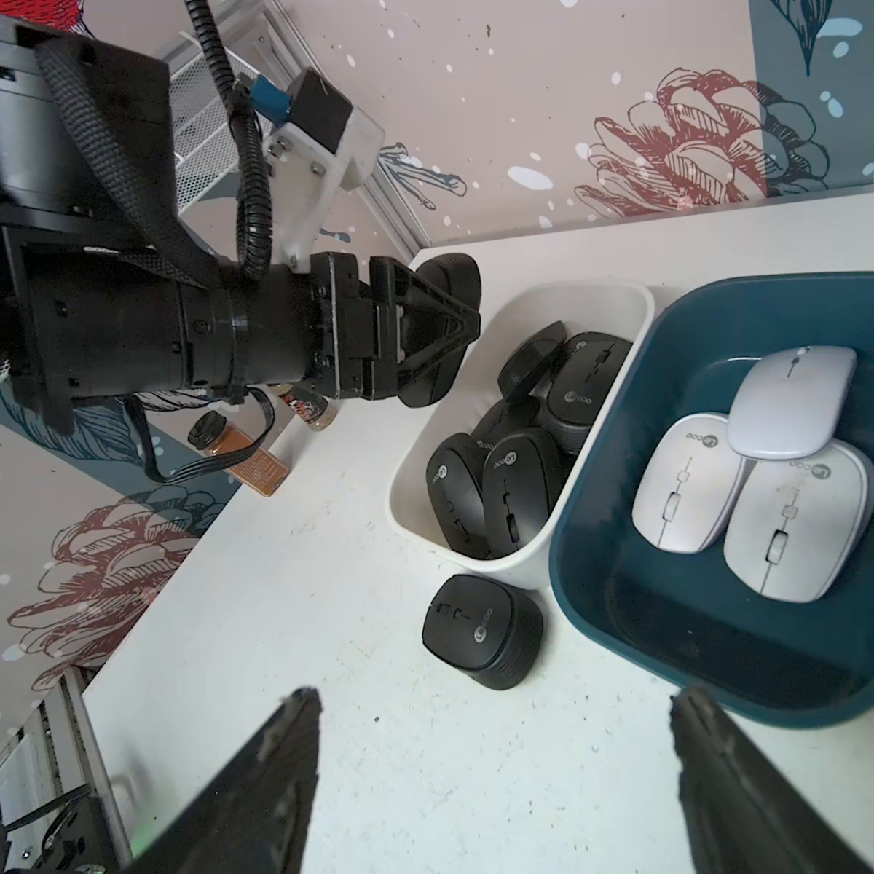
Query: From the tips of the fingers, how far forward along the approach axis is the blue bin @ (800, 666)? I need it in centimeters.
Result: 11.1 centimeters from the fingertips.
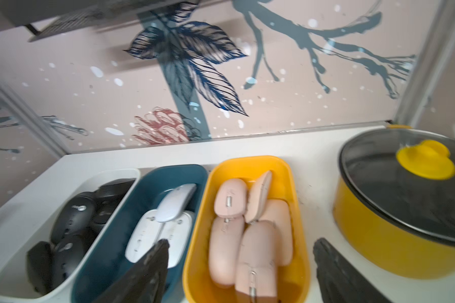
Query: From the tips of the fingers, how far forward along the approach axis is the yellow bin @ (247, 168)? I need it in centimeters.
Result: 26.0 centimeters from the fingertips.
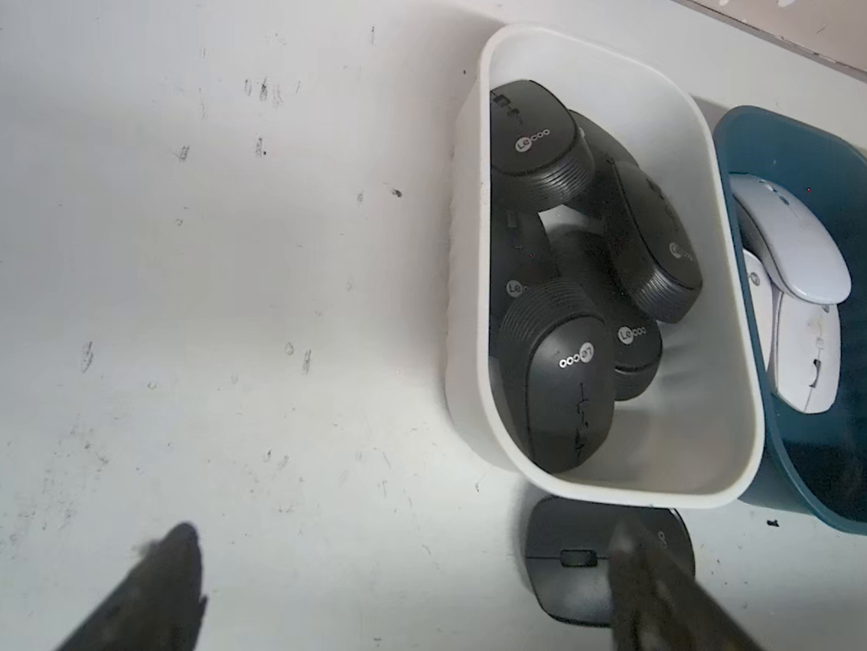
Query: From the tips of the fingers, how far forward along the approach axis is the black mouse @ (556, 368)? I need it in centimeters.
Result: 13.4 centimeters from the fingertips.
